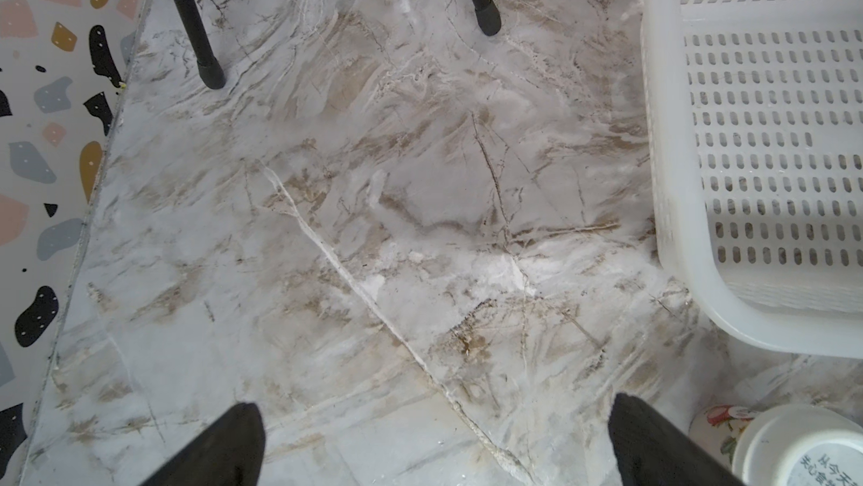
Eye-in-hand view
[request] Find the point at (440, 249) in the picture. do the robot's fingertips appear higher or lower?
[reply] lower
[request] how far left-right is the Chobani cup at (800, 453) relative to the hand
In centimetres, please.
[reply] right: 16.1 cm
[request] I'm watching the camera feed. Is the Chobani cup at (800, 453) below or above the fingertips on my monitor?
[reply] below
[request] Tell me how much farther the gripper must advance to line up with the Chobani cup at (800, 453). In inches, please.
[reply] 1.4 in
